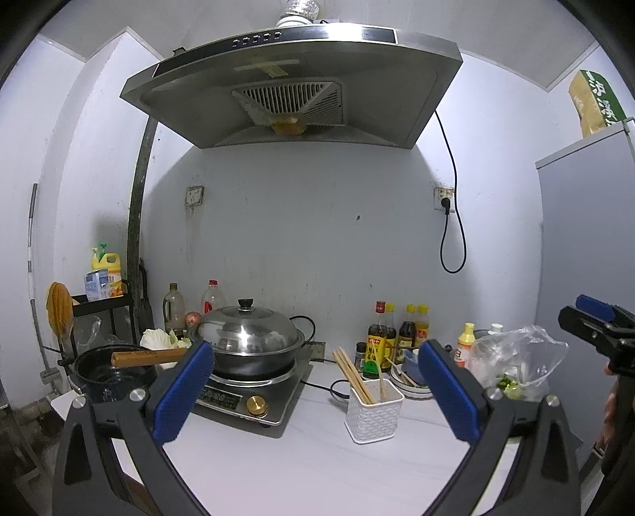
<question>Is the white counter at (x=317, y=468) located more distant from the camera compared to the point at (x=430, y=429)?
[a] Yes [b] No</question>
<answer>[b] No</answer>
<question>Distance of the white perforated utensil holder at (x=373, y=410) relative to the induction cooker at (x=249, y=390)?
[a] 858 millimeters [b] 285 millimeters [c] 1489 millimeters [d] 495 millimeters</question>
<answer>[b] 285 millimeters</answer>
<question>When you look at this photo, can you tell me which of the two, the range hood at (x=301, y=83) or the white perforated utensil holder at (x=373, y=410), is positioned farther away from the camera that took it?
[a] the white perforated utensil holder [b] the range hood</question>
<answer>[b] the range hood</answer>
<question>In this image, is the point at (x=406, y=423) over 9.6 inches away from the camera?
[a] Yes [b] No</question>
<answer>[a] Yes</answer>
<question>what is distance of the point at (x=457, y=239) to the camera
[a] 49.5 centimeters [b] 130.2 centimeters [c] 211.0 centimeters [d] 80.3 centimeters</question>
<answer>[d] 80.3 centimeters</answer>
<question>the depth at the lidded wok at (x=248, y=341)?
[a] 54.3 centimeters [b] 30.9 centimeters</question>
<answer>[a] 54.3 centimeters</answer>
